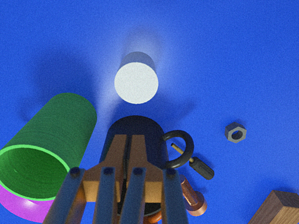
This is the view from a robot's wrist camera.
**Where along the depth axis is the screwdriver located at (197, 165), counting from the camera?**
It's roughly 30.6 cm from the lens.

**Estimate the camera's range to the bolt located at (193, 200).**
Roughly 33.1 cm from the viewpoint.

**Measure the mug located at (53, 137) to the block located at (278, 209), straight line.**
About 37.8 cm.

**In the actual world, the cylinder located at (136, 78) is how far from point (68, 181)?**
Close to 13.5 cm.

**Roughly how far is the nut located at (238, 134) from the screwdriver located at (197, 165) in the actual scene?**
They're about 7.5 cm apart.

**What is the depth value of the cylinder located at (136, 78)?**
The camera is 20.2 cm from the cylinder located at (136, 78).

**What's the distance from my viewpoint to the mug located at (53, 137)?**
It's about 18.3 cm away.

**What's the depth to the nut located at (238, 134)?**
29.6 cm, roughly.

